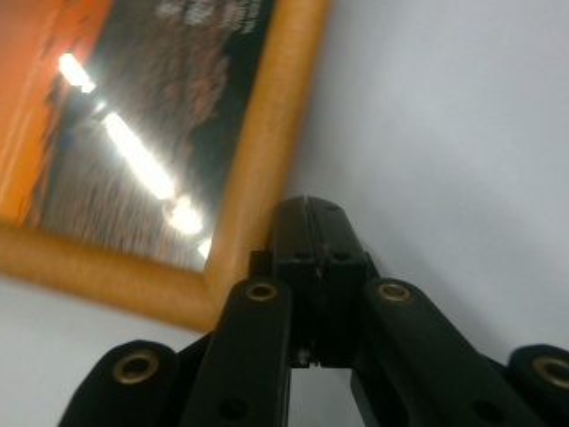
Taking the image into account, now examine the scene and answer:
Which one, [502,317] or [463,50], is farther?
[463,50]

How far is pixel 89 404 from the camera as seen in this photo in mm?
50

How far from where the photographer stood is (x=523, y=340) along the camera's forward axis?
0.377 feet

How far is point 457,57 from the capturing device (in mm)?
155

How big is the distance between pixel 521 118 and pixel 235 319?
134 mm

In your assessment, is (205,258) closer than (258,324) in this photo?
No

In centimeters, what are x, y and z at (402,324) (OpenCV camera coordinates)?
(1.9, 1.8, 6.4)

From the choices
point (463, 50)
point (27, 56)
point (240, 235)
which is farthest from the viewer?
point (463, 50)

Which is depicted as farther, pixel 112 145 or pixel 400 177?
pixel 400 177

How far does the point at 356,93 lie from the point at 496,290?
3.30 inches

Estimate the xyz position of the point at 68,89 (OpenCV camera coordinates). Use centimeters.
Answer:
(-6.9, -3.9, 11.9)

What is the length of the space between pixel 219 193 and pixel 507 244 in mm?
93

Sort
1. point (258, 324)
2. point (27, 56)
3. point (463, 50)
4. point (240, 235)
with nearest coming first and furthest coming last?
point (258, 324), point (240, 235), point (27, 56), point (463, 50)

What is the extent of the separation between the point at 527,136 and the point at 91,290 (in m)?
0.152

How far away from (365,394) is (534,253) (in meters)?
0.084

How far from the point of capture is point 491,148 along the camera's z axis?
0.140m

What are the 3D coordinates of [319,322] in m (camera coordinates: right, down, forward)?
(0.007, 0.022, 0.078)

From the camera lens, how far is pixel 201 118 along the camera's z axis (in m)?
0.117

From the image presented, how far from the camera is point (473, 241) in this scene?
0.416 feet

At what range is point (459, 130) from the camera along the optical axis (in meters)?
0.143

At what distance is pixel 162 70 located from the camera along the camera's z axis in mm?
122

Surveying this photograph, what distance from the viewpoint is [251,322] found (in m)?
0.064

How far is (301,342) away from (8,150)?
4.07 inches
